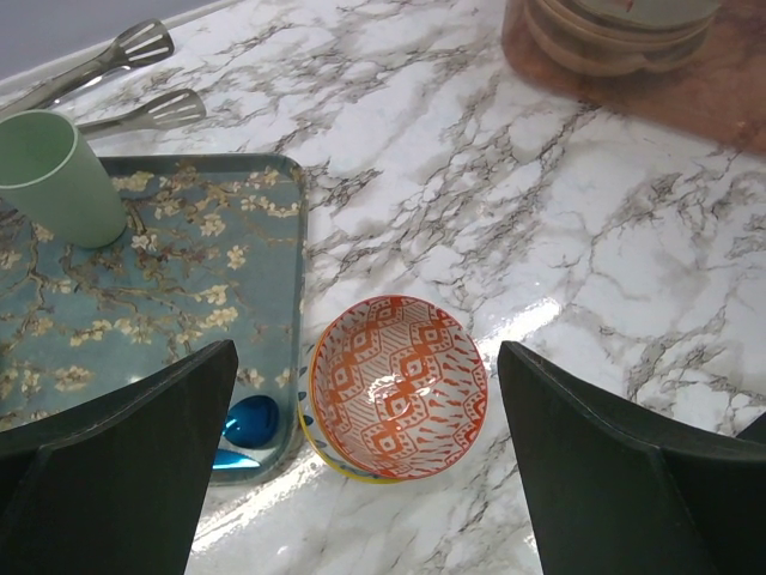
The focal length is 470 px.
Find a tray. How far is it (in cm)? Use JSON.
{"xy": [204, 268], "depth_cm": 42.7}
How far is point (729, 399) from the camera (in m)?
0.384
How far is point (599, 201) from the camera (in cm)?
46.4
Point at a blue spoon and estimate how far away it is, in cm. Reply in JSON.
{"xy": [251, 424], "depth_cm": 34.7}
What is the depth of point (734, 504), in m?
0.051
